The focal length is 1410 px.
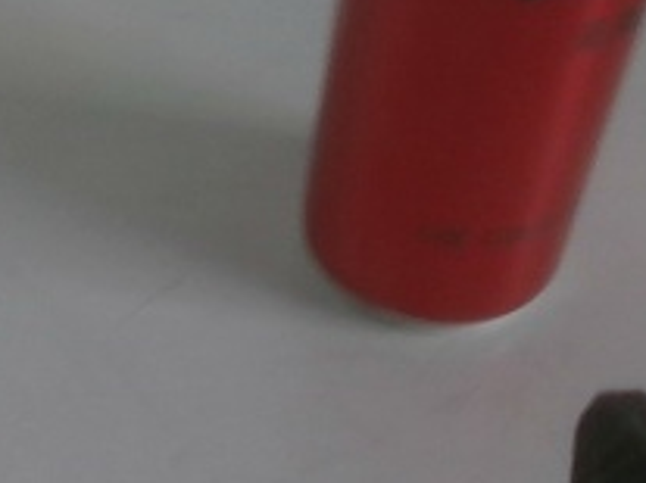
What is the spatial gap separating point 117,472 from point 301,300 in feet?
0.193

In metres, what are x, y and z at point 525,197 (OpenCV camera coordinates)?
(0.038, -0.008, 0.273)

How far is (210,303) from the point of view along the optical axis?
0.966 ft

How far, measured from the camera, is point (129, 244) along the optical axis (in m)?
0.304

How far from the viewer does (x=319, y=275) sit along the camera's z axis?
0.304 metres

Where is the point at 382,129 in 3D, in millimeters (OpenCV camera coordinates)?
(11, -21, 267)

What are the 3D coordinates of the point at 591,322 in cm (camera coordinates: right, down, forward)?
(5.4, 1.6, 30.3)

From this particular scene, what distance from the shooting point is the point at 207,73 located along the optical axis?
0.351 metres

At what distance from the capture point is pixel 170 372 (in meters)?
0.279

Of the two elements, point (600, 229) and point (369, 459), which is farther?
point (600, 229)

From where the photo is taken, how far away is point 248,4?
374 millimetres

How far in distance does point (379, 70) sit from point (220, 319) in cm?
6.5

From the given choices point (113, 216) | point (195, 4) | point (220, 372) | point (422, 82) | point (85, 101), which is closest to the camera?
point (422, 82)

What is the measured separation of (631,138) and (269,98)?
85mm

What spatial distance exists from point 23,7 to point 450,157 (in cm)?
15.0

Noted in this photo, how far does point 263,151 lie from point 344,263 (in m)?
0.048

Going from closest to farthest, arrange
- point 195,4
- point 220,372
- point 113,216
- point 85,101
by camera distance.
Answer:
point 220,372 < point 113,216 < point 85,101 < point 195,4

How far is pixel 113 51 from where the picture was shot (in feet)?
1.162

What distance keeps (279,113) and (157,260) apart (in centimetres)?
5.8

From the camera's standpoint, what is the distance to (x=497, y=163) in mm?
264

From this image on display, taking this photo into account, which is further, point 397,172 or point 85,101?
point 85,101

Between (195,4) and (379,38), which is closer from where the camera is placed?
(379,38)

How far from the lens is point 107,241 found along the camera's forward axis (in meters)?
0.304
